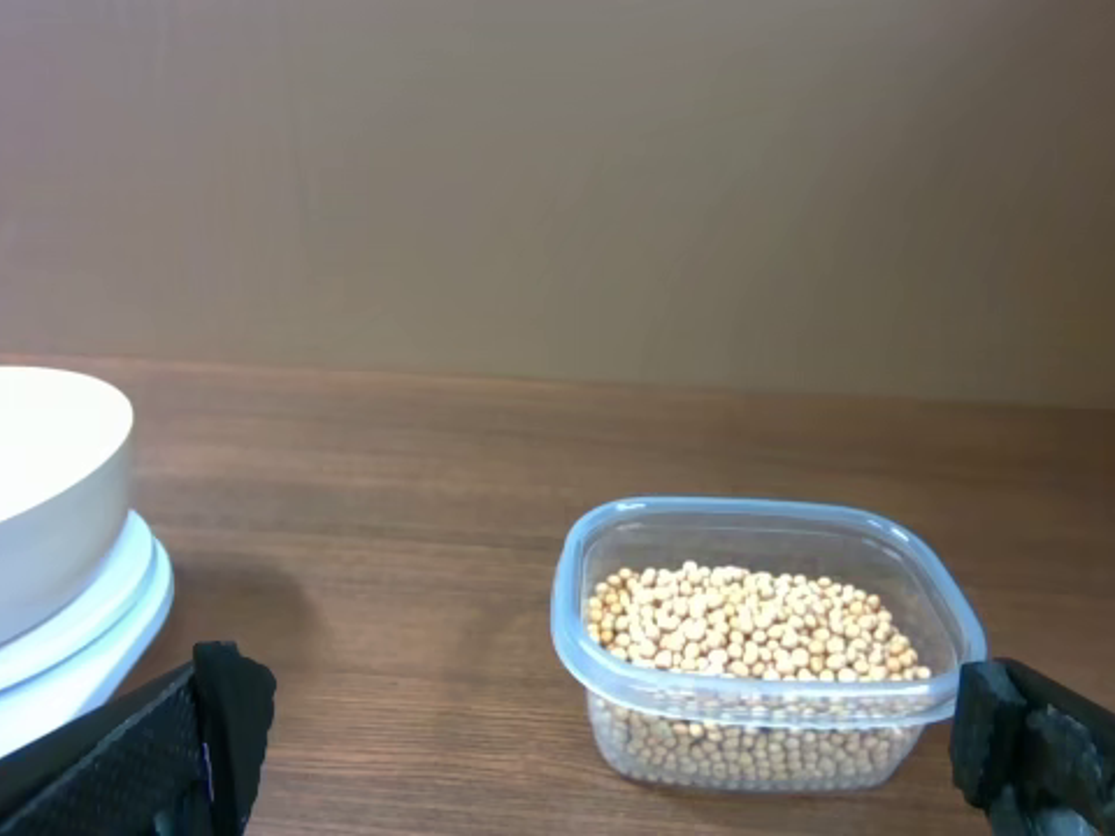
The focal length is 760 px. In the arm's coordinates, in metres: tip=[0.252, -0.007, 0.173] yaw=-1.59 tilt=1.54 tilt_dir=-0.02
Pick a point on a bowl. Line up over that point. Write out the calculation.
Bowl: pixel (3, 437)
Going straight down, the gripper lands: below the picture
Offset right in the picture ~ -0.284 m
Offset up in the picture ~ 0.243 m
Picture right, in the arm's axes = (cos(yaw), sin(yaw)) = (cos(-1.59), sin(-1.59)) = (-0.019, -1.000)
Picture up, in the arm's axes = (-sin(yaw), cos(yaw)) = (1.000, -0.019)
Move = offset right * picture right + offset up * picture up = -0.284 * (-0.019, -1.000) + 0.243 * (1.000, -0.019) = (0.248, 0.279) m
Target = tip + move = (0.252, -0.007) + (0.248, 0.279) = (0.500, 0.272) m
Distance to move = sqrt(0.248**2 + 0.279**2) = 0.373 m
Lined up before the move (within 0.02 m)? 0.373 >= 0.02, so no
